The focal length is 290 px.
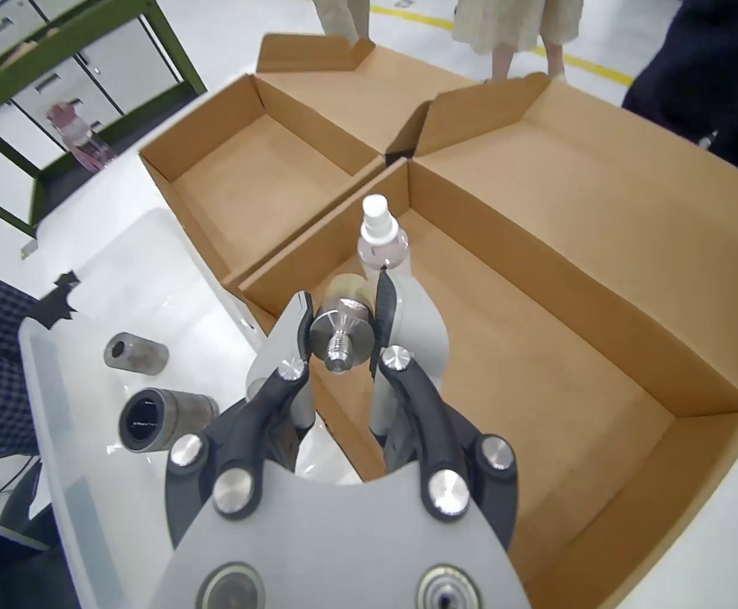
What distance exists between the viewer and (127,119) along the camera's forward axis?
0.871 metres

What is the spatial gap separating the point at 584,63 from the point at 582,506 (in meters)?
1.935

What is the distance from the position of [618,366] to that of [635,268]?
83 mm

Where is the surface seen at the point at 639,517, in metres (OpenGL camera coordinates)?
(0.173, -0.136, -0.174)

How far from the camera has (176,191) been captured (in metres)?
0.419

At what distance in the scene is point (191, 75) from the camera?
0.657m

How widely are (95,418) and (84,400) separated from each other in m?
0.027

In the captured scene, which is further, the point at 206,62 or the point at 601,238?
the point at 206,62

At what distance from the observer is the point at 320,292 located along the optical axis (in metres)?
0.313

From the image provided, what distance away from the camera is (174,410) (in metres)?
0.227

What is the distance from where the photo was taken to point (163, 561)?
0.239 m

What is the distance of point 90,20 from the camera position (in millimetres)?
478

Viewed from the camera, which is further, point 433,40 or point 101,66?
point 433,40

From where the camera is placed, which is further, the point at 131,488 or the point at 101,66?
the point at 101,66

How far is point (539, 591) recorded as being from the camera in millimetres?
185

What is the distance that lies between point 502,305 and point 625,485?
0.541 ft

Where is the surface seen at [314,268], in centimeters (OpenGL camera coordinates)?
(-5.9, 3.8, -29.5)

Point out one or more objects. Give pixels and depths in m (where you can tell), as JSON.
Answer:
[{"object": "clear plastic tray", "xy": [57, 409]}, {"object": "larger dark-bored cylinder", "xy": [161, 417], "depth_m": 0.218}, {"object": "threaded stub", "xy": [338, 337]}, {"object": "small clear spray bottle", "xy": [382, 241]}, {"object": "small grey sleeve", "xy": [137, 351], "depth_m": 0.279}]
